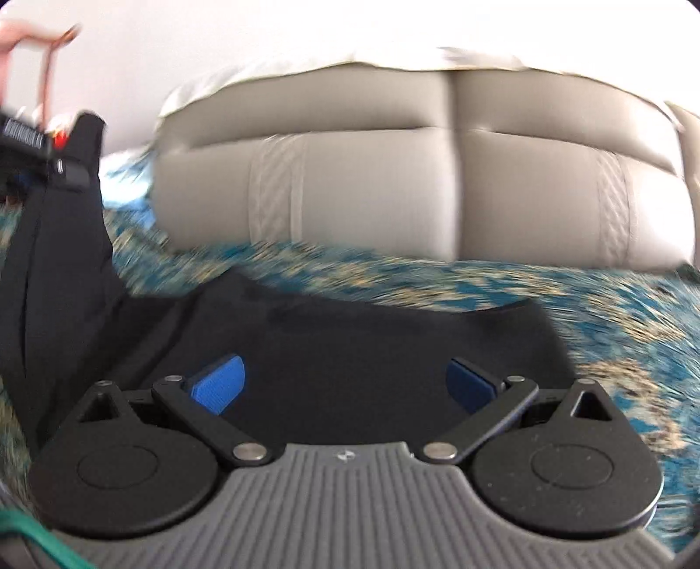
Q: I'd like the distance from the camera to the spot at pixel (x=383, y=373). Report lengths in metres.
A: About 0.223 m.
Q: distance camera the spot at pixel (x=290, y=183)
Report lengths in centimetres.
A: 55.7 cm or so.
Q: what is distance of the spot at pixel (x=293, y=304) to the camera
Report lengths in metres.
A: Around 0.299 m.
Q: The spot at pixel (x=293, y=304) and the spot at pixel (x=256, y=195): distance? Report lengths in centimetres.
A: I get 34.1 cm.
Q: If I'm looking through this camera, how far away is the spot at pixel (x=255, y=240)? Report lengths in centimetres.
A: That's 58.1 cm.
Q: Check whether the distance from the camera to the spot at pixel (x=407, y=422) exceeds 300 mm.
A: No.
